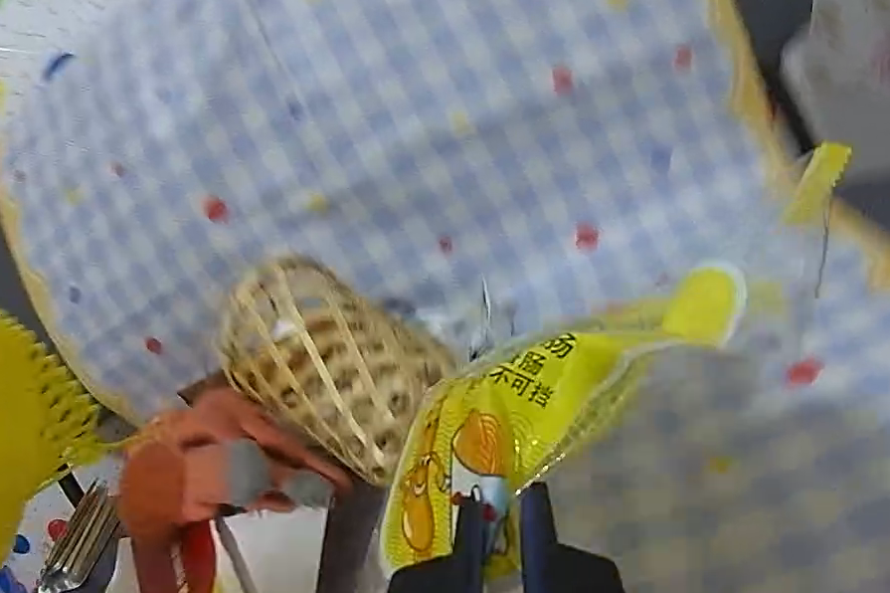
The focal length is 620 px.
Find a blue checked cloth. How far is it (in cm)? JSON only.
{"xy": [453, 68], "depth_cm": 36.0}
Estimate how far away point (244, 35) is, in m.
0.347
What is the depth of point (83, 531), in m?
0.436
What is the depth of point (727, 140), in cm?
38.6
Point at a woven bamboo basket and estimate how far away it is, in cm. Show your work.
Pixel: (304, 346)
Opposite edges: (286, 422), (367, 300)
Size in pixels = √((367 - 286)² + (422 - 300)²) = 146 px
Actual size ≈ 7.2 cm
Depth = focal length · actual size / size in pixels = 620 · 7.2 / 146 = 30.6 cm
